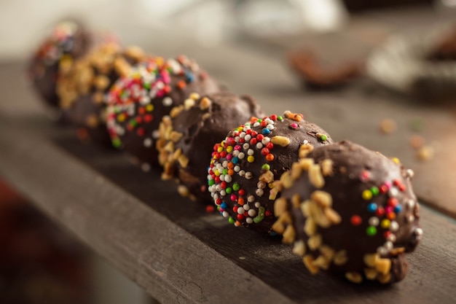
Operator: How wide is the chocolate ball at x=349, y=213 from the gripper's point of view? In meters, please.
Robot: 0.034 meters.
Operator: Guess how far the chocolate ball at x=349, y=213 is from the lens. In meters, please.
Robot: 0.218 meters.
